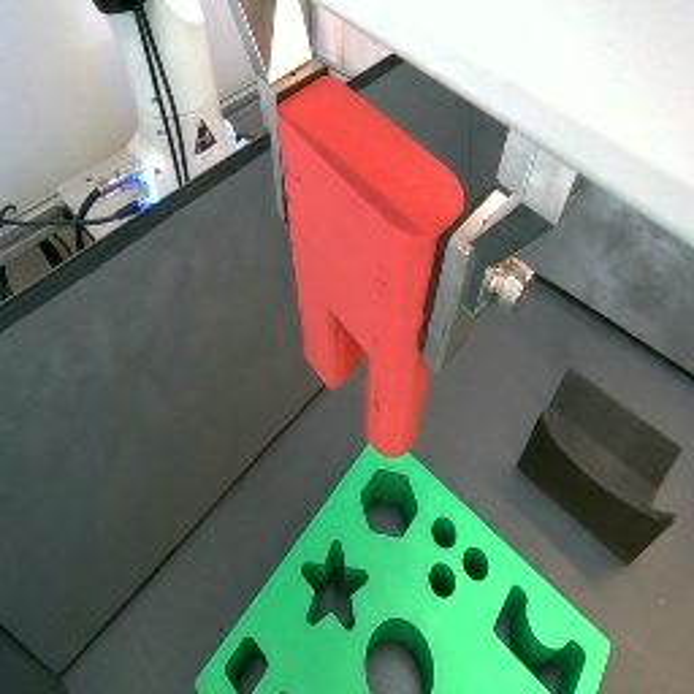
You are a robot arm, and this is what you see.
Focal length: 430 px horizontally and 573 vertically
<question>Looking at this photo, what's the depth of point column 107, row 361? Round it.</question>
<answer>Approx. 0.39 m</answer>
<question>Point column 329, row 502 is how far from the camera? Round it.</question>
<answer>Approx. 0.39 m</answer>
<question>What's the camera depth reading for point column 337, row 101? Round it.</question>
<answer>Approx. 0.14 m</answer>
<question>Can you tell me which is farther away, point column 513, row 407 or point column 286, row 546?</question>
<answer>Point column 513, row 407</answer>
